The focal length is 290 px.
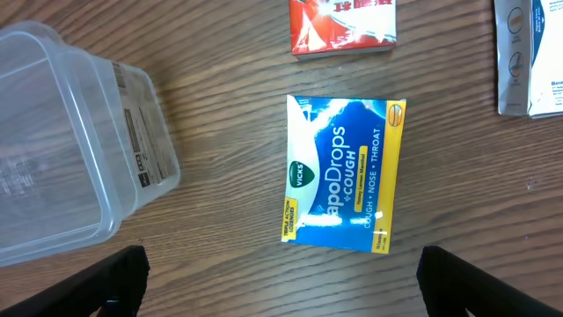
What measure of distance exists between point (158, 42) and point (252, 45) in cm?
8.6

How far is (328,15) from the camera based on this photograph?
19.2 cm

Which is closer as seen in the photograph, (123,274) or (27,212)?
(123,274)

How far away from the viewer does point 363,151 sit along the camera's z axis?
0.647 feet

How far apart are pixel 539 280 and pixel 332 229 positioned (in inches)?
6.52

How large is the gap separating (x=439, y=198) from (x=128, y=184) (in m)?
0.227

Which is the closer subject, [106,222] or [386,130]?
[106,222]

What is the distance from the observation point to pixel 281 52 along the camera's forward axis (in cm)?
23.0

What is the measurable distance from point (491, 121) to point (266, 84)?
17.2cm

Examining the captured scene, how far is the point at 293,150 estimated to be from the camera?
0.206 meters

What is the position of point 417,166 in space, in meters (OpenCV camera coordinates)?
(0.108, 0.007, 0.222)

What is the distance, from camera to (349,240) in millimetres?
211

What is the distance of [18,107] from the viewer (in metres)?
0.288

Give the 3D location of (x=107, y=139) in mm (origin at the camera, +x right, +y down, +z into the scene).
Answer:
(-106, -11, 175)

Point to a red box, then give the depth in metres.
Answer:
(342,25), 0.191 metres

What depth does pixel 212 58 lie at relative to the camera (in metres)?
0.241

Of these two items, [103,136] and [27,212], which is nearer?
[103,136]

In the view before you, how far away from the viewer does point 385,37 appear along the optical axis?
0.613 ft
